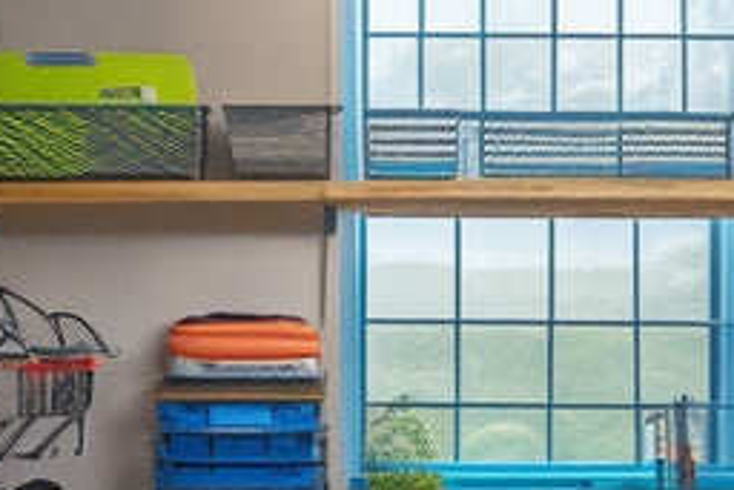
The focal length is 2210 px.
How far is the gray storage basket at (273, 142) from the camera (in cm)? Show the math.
Edges: (223, 137), (333, 137)
Real span ≈ 32.5 cm
Apparent span = 333 − 223 = 110 px
Depth = focal length × real span / apparent span = 2210 × 32.5 / 110 = 653.0 cm
